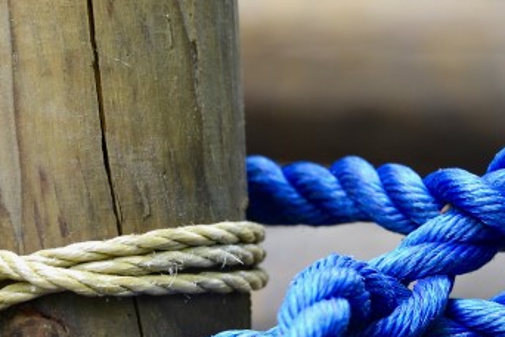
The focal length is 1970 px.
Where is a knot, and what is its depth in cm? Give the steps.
Position in the image: (358, 311)
Opposite edges: (279, 318), (446, 300)
Apparent span = √((446 − 279)² + (318 − 300)²) = 168 px
Actual span ≈ 4.5 cm
Depth = focal length × actual span / apparent span = 1970 × 4.5 / 168 = 52.8 cm
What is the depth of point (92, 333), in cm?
55.4
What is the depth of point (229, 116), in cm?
56.5
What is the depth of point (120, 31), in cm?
54.5
